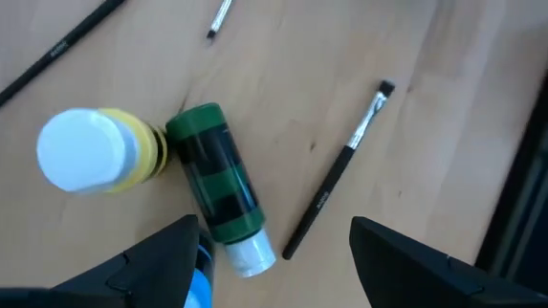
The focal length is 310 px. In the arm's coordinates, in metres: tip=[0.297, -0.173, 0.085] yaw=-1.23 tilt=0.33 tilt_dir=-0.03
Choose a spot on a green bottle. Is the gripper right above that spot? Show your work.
Green bottle: at (220, 182)
Where the gripper would land: (249, 204)
Error right in the image ≈ -0.016 m
Error up in the image ≈ 0.012 m
Image right, in the arm's axes = (cos(yaw), sin(yaw)) = (cos(-1.23), sin(-1.23)) = (0.334, -0.942)
Image up, in the arm's axes = (-sin(yaw), cos(yaw)) = (0.942, 0.334)
Move = error right × image right + error up × image up = -0.016 × (0.334, -0.942) + 0.012 × (0.942, 0.334) = (0.006, 0.019) m
New position = tip + move = (0.297, -0.173) + (0.006, 0.019) = (0.303, -0.154) m
Length of the move = √(0.006² + 0.019²) = 0.01992 m
Lined up (within 0.02 m)? 0.01992 < 0.02, so yes
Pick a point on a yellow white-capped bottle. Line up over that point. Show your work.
Yellow white-capped bottle: at (94, 154)
Where the gripper would land: (249, 204)
Error right in the image ≈ -0.058 m
Error up in the image ≈ 0.026 m
Image right, in the arm's axes = (cos(yaw), sin(yaw)) = (cos(-1.23), sin(-1.23)) = (0.334, -0.942)
Image up, in the arm's axes = (-sin(yaw), cos(yaw)) = (0.942, 0.334)
Move = error right × image right + error up × image up = -0.058 × (0.334, -0.942) + 0.026 × (0.942, 0.334) = (0.005, 0.063) m
New position = tip + move = (0.297, -0.173) + (0.005, 0.063) = (0.302, -0.110) m
Length of the move = √(0.005² + 0.063²) = 0.063 m
Lined up to begin with (within 0.02 m)? 0.063 ≥ 0.02, so no
